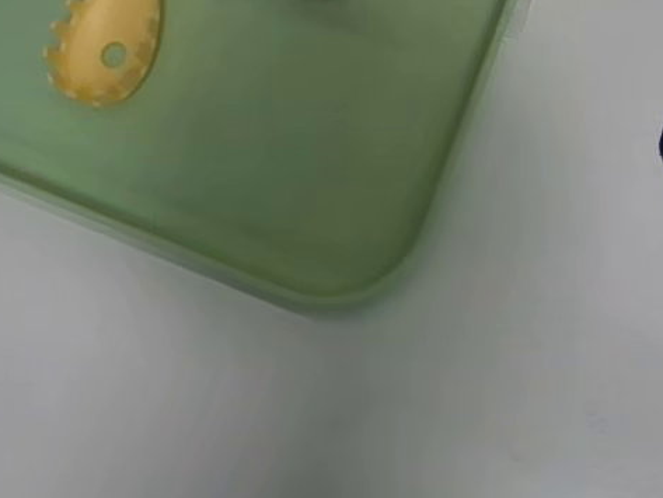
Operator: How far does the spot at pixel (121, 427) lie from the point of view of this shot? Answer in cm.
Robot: 30.5
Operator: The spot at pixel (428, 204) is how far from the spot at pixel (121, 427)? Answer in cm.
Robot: 12.6
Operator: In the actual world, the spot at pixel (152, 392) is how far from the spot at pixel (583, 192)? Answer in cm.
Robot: 15.4
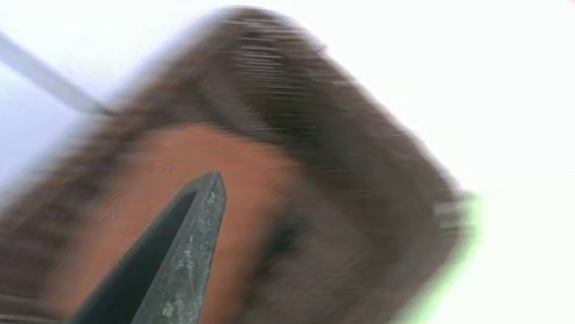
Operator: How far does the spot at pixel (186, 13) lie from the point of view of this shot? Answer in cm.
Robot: 46.2
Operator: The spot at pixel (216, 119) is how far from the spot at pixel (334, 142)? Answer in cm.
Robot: 7.9
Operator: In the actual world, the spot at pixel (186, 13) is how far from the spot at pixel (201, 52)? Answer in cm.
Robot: 18.1
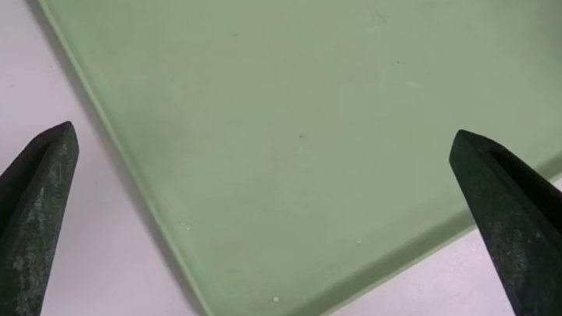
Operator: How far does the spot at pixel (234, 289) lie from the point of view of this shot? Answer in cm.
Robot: 26.5
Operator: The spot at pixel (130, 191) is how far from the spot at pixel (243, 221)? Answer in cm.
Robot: 6.1
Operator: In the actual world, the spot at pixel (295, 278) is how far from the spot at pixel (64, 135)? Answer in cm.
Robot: 18.4
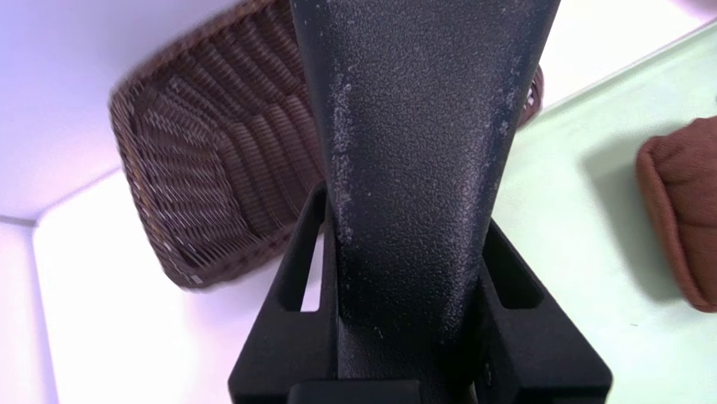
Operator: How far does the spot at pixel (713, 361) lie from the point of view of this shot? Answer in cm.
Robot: 26.6
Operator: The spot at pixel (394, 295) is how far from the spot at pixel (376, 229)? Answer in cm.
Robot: 1.7
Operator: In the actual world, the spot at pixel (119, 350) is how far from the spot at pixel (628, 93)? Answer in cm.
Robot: 54.3
